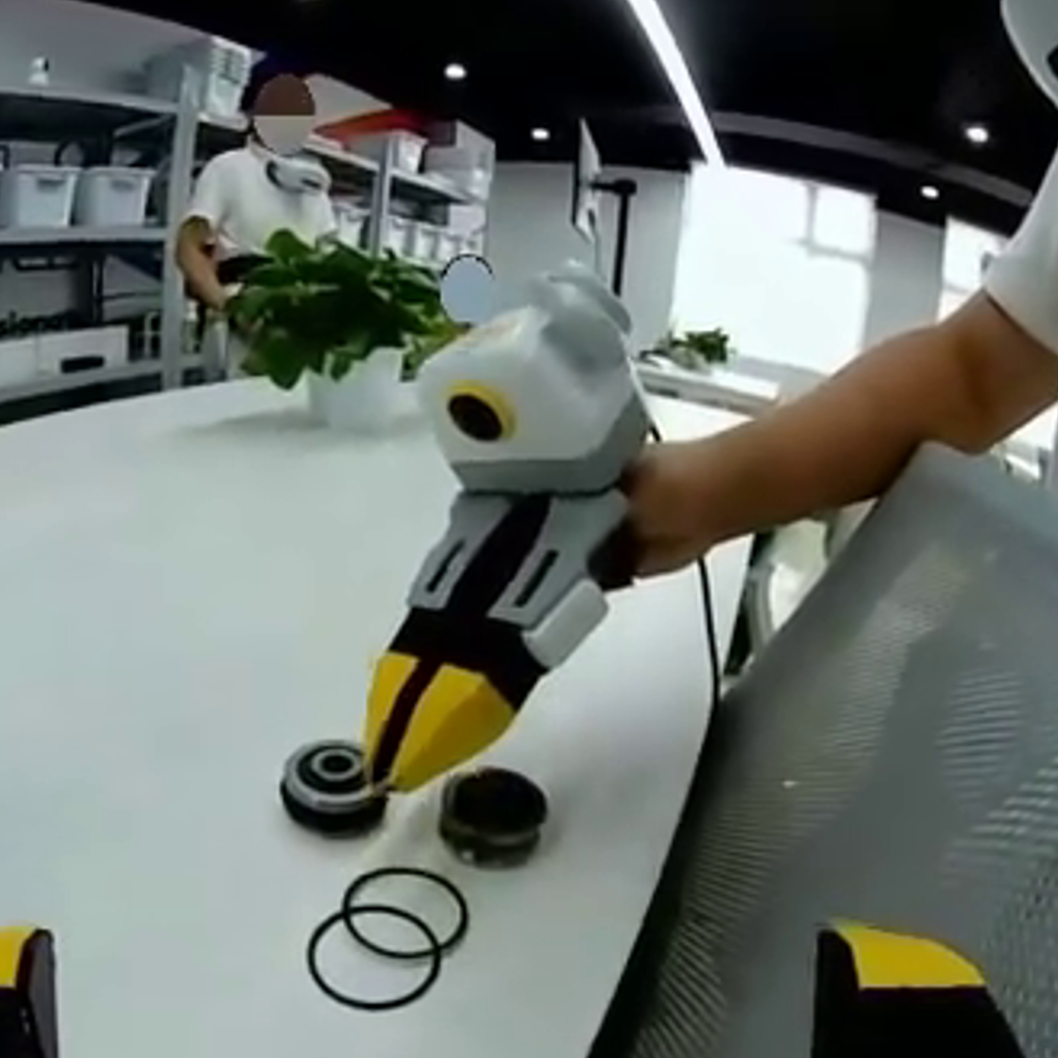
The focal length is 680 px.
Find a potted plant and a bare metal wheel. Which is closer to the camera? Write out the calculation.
Potted plant: at (329, 307), depth: about 87.8 cm
Bare metal wheel: at (496, 808), depth: about 26.0 cm
Comparison: 26.0 < 87.8
Closer: bare metal wheel
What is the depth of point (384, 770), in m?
0.25
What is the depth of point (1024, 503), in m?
0.20
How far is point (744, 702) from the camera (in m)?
0.36
